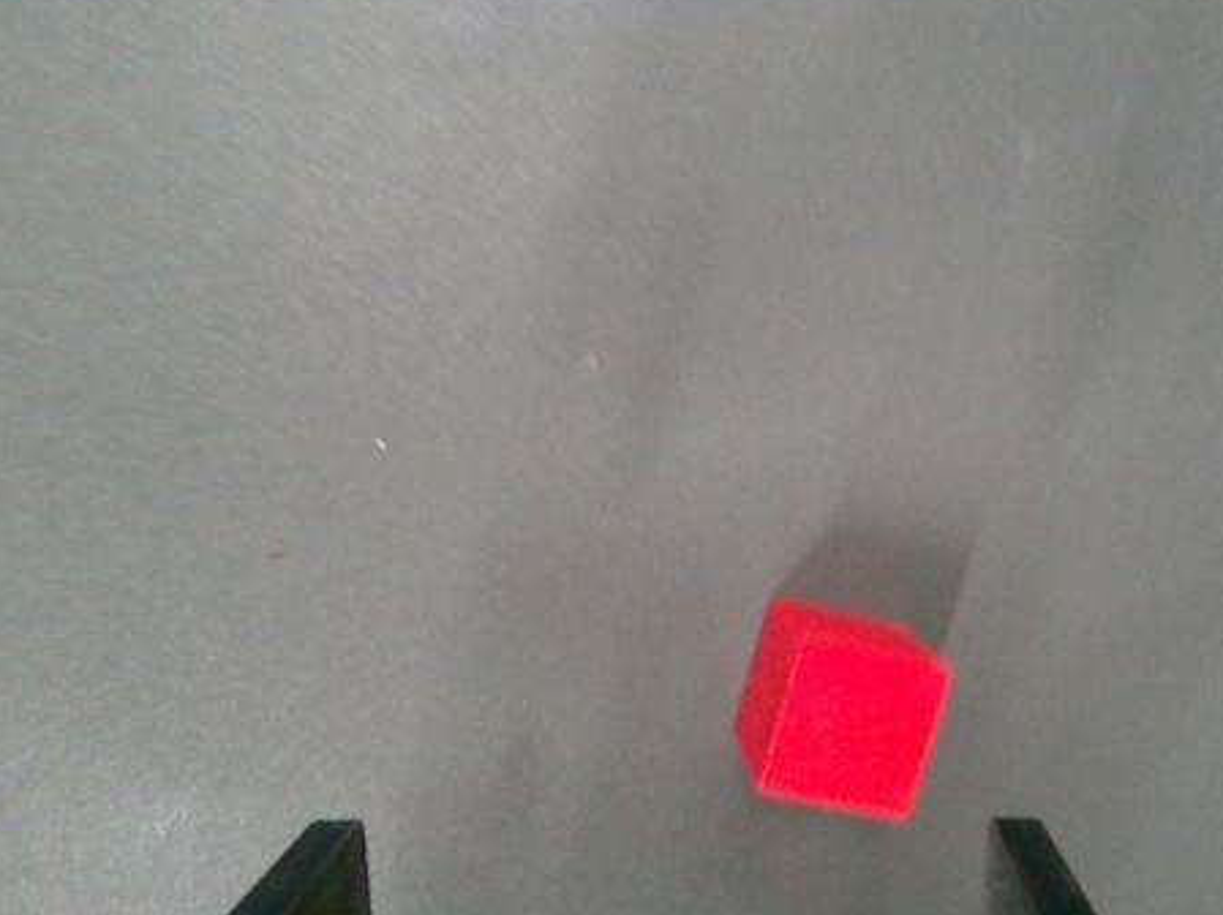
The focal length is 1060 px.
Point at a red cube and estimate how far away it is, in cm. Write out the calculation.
Pixel: (843, 693)
Edges: (747, 686), (933, 738)
Apparent span = sqrt((933 - 747)**2 + (738 - 686)**2) = 193 px
Actual span ~ 4.1 cm
Distance = focal length * actual span / apparent span = 1060 * 4.1 / 193 = 22.5 cm
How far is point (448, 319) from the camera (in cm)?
22.2
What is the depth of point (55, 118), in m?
0.204
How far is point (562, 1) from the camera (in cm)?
21.7
